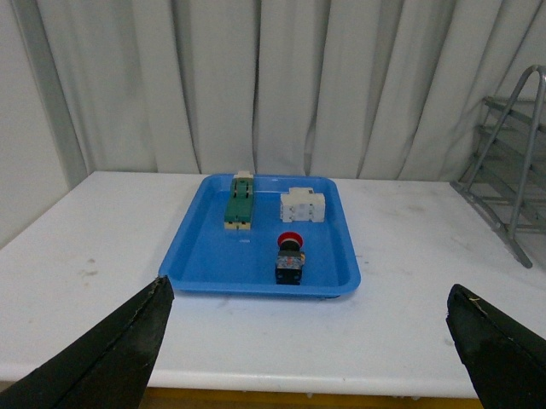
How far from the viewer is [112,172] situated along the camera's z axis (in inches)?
30.28

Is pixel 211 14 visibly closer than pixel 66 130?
Yes

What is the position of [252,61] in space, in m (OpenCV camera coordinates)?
(-0.037, -0.269, 0.617)

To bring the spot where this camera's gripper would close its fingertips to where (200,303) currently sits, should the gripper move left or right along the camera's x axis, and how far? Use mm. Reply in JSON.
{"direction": "left", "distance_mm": 103}

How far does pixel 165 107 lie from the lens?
0.67m

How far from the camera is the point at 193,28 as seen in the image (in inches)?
23.06

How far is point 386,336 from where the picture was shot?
1.314 feet

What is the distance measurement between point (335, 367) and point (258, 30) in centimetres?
54.8

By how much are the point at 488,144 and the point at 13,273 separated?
2.637 feet

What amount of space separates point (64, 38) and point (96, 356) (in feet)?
2.38

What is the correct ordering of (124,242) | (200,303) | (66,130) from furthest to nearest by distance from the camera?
1. (66,130)
2. (124,242)
3. (200,303)

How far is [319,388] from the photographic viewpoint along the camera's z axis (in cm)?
35.6

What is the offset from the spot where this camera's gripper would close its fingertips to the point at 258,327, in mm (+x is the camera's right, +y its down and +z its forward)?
(-25, 121, 307)

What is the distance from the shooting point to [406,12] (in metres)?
0.55

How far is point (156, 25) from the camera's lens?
1.917 feet

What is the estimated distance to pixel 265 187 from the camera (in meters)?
0.70

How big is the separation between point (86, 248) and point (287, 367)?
37.1 centimetres

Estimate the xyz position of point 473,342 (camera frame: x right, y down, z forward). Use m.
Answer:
(0.052, 0.035, 0.087)

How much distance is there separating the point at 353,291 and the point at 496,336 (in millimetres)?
396

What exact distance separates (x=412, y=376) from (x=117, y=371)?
36.7 centimetres

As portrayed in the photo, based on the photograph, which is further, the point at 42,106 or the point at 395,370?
the point at 42,106

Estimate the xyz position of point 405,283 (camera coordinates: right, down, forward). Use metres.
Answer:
(0.187, 0.104, 0.478)

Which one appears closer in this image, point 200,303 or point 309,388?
point 309,388

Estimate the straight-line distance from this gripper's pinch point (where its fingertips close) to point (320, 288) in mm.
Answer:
341

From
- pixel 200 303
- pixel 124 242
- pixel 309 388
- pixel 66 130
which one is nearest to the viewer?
pixel 309 388

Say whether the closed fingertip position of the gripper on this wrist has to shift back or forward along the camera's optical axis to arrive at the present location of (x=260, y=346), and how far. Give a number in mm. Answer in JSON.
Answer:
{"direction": "forward", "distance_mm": 285}

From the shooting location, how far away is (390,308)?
439mm
